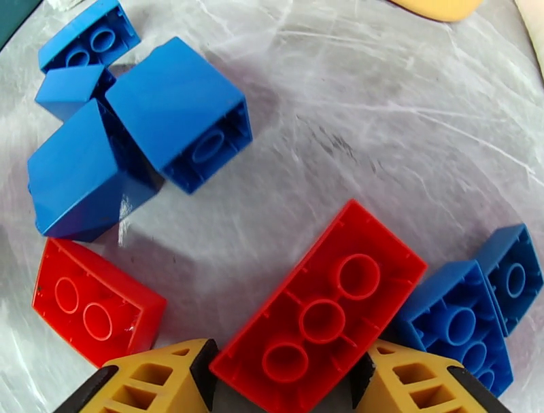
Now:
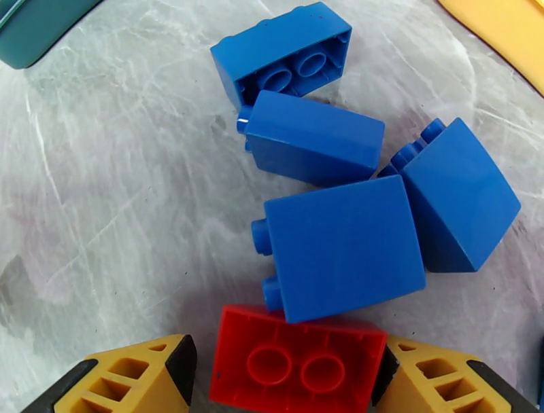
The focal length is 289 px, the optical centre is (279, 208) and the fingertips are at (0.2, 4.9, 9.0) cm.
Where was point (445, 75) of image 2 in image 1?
[247, 11]
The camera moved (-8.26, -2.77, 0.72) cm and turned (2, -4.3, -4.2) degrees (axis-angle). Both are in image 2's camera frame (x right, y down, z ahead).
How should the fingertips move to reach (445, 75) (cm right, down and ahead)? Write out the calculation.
Same point in image 1: (247, 11)
Lens distortion: too large to triangulate
Depth by eye ~ 11.3 cm
Right of the camera ~ 8.3 cm
Down from the camera ~ -6.7 cm
Offset = (right, down, depth) - fingertips = (8.3, -6.7, 11.3) - (0.2, 4.9, 9.0) = (8.1, -11.6, 2.3) cm
Between the fingers? no
